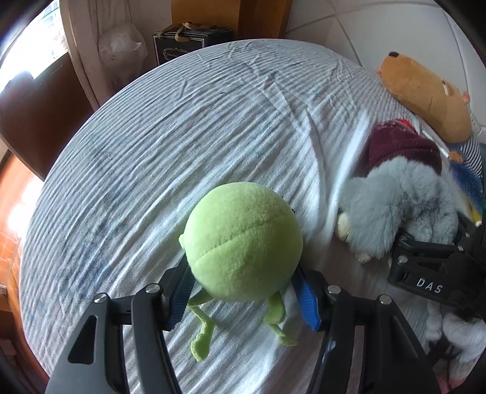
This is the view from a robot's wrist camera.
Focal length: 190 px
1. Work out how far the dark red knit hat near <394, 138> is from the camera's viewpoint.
roughly 13.0 centimeters
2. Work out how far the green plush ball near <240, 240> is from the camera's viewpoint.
roughly 7.9 centimeters
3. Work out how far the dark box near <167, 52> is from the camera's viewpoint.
roughly 45.1 centimeters
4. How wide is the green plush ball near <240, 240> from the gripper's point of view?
roughly 5.8 centimeters
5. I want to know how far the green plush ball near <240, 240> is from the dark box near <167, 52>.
roughly 70.7 centimeters
